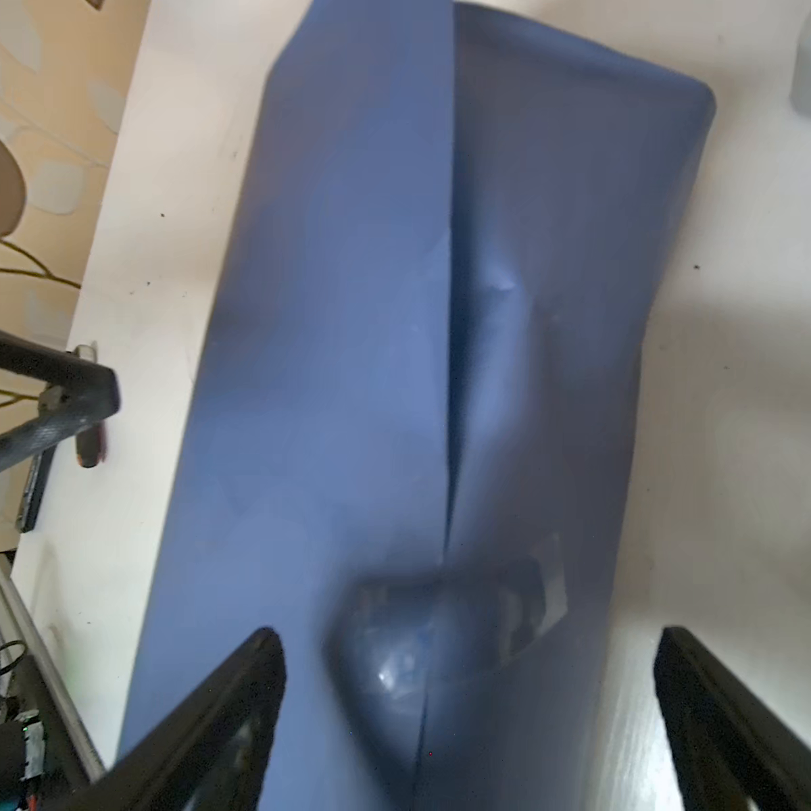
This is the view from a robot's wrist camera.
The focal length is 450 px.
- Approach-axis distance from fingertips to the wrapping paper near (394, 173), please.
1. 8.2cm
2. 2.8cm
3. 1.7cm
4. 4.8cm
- 4
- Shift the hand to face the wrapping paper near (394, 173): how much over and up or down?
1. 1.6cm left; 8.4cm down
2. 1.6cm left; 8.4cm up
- 2
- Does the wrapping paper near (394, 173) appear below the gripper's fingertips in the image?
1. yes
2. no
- 2
